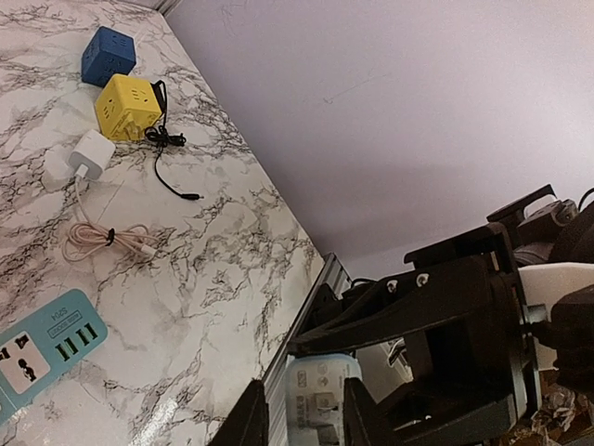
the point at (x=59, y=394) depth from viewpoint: 17.1 cm
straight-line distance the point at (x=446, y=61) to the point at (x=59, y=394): 71.5 cm
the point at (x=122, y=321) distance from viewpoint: 25.4 cm
